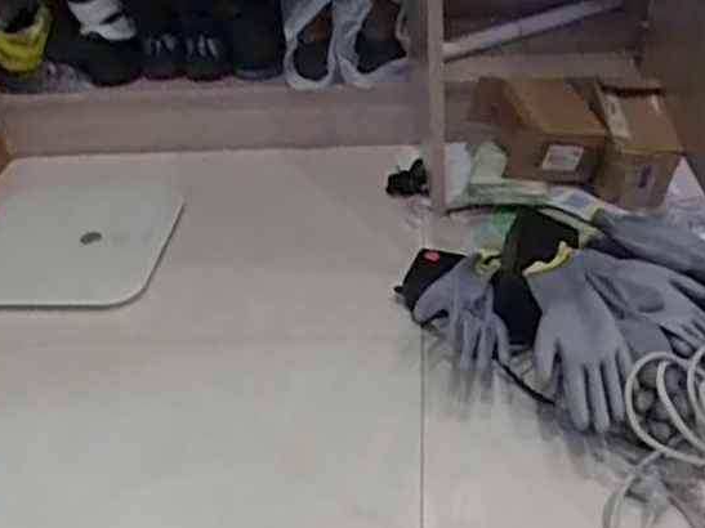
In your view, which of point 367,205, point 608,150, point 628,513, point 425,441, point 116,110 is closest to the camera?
point 628,513

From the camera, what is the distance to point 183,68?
1.510 meters

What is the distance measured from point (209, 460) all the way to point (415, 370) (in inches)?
10.68

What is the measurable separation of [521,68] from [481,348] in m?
0.613

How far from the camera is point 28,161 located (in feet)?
4.861

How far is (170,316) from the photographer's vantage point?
118.0 cm

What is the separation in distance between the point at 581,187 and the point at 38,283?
817 mm

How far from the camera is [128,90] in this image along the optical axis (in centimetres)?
153.7

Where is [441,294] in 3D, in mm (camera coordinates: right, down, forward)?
(107, 36, 1060)

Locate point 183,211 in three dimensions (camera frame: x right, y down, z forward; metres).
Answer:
(-0.270, -0.083, 1.420)

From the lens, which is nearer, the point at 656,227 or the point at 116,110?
the point at 656,227

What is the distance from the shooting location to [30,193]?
4.709 ft

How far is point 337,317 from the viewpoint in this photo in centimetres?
120.3

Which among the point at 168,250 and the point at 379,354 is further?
the point at 168,250

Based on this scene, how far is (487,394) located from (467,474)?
0.353 ft

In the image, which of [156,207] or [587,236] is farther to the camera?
[156,207]

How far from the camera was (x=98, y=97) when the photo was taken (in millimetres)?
1541

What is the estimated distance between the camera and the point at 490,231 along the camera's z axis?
1276 mm

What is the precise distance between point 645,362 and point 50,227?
92.1cm

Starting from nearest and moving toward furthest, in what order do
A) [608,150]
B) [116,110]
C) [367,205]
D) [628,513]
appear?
[628,513], [608,150], [367,205], [116,110]

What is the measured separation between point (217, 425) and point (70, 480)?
0.557 feet

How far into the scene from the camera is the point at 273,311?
1.220 m

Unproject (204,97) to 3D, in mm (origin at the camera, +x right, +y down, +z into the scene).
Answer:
(-256, -288, 1532)
